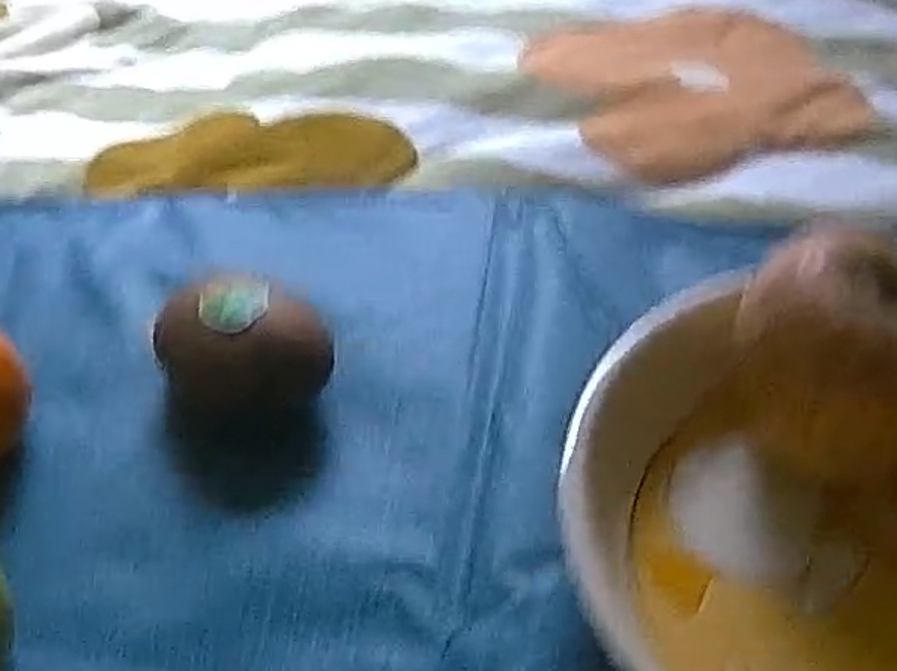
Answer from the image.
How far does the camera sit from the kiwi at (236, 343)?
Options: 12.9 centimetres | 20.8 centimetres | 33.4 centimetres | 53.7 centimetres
33.4 centimetres
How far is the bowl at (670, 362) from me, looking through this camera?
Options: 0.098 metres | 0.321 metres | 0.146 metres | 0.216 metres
0.321 metres
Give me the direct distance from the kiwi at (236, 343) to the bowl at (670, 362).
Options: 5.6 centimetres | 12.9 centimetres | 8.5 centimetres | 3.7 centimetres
12.9 centimetres
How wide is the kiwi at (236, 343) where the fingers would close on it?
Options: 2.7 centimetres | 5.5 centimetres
5.5 centimetres
